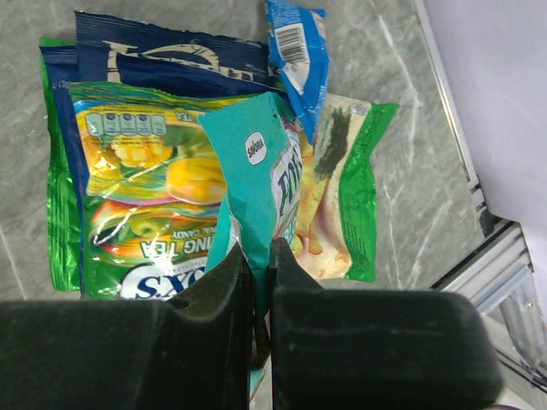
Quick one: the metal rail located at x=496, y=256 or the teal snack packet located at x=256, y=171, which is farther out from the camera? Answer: the metal rail
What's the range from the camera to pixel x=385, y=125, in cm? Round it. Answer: 32 centimeters
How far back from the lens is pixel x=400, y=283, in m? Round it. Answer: 0.40 meters
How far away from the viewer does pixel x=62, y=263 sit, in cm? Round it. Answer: 26 centimeters
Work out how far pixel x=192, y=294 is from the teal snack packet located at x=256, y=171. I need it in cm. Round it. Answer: 5 centimeters
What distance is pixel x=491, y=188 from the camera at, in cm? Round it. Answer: 45 centimeters
